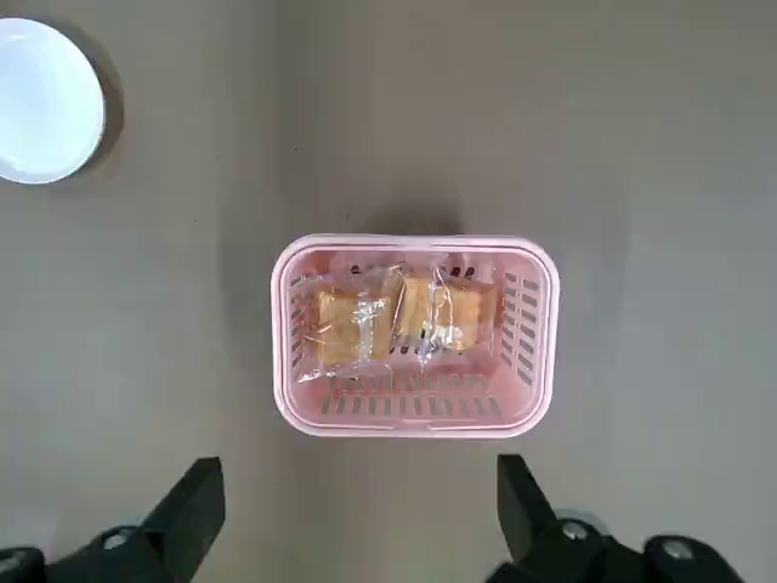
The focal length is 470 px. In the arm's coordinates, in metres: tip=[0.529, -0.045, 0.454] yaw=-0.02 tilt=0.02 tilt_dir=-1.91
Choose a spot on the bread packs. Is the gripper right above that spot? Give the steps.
Bread packs: at (389, 321)
Spot straight below the gripper: (385, 301)
Offset right in the image ≈ 0.003 m
Offset up in the image ≈ -0.020 m
Image right, in the arm's axes = (cos(yaw), sin(yaw)) = (cos(-0.02), sin(-0.02)) = (1.000, -0.020)
Image up, in the arm's axes = (-sin(yaw), cos(yaw)) = (0.020, 1.000)
Move = offset right * image right + offset up * image up = 0.003 * (1.000, -0.020) + (-0.020) * (0.020, 1.000) = (0.003, -0.020) m
New position = tip + move = (0.529, -0.045) + (0.003, -0.020) = (0.532, -0.065) m
Length of the move = sqrt(0.003^2 + (-0.020)^2) = 0.02022 m
Lined up (within 0.02 m)? 0.02022 >= 0.02, so no
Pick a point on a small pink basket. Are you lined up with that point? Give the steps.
Small pink basket: at (419, 407)
Spot straight below the gripper: (385, 301)
Offset right in the image ≈ 0.035 m
Offset up in the image ≈ -0.120 m
Image right, in the arm's axes = (cos(yaw), sin(yaw)) = (cos(-0.02), sin(-0.02)) = (1.000, -0.020)
Image up, in the arm's axes = (-sin(yaw), cos(yaw)) = (0.020, 1.000)
Move = offset right * image right + offset up * image up = 0.035 * (1.000, -0.020) + (-0.120) * (0.020, 1.000) = (0.033, -0.121) m
New position = tip + move = (0.529, -0.045) + (0.033, -0.121) = (0.562, -0.166) m
Length of the move = sqrt(0.033^2 + (-0.121)^2) = 0.125 m
Lined up (within 0.02 m)? 0.125 >= 0.02, so no
